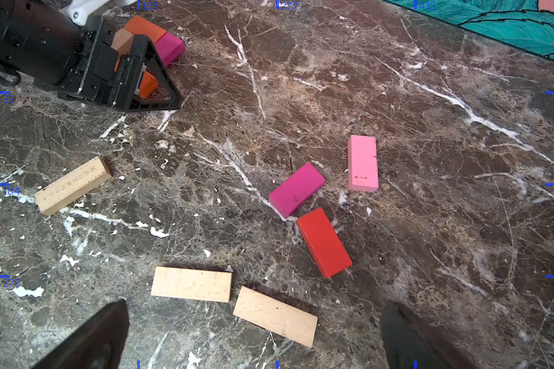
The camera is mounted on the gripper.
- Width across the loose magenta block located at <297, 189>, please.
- About 3.0 cm across.
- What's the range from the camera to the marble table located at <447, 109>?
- About 34.2 cm.
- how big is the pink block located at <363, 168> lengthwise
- Approximately 6.4 cm.
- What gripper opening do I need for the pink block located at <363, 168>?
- 3.4 cm, roughly.
